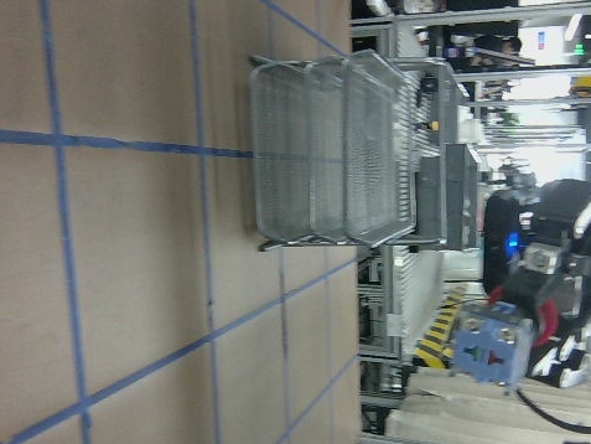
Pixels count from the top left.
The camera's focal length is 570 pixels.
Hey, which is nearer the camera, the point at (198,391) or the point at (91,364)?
point at (91,364)

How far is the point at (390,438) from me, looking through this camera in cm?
151.8

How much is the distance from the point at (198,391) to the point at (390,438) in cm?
94.4

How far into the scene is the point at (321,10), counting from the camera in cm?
114.7

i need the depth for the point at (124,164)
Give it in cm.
59.8

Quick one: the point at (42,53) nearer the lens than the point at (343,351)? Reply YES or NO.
YES

